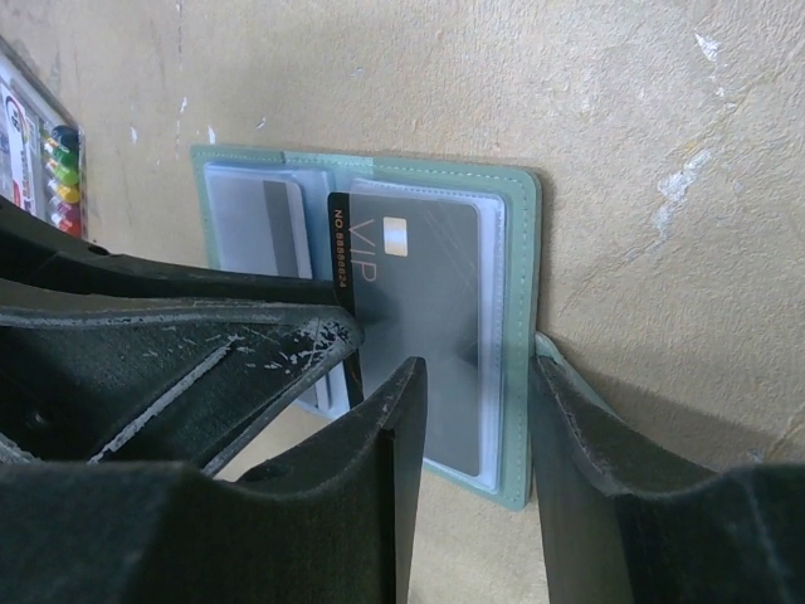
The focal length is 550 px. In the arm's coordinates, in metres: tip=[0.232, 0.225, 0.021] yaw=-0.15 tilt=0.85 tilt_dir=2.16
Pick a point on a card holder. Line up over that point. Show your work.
Card holder: at (447, 213)
Going straight down, the gripper lands at: (489, 359)
Error right in the picture ~ -0.012 m
Error up in the picture ~ 0.040 m
Picture right, in the arm's axes = (cos(yaw), sin(yaw)) = (cos(-0.15), sin(-0.15)) = (0.989, -0.149)
Picture up, in the arm's axes = (-sin(yaw), cos(yaw)) = (0.149, 0.989)
Move = error right * picture right + error up * picture up = -0.012 * (0.989, -0.149) + 0.040 * (0.149, 0.989) = (-0.006, 0.041) m
Goal = tip + move = (0.232, 0.225) + (-0.006, 0.041) = (0.226, 0.266) m
Distance to move = sqrt((-0.006)**2 + 0.041**2) = 0.041 m
Already lined up (within 0.02 m)? 0.041 >= 0.02, so no
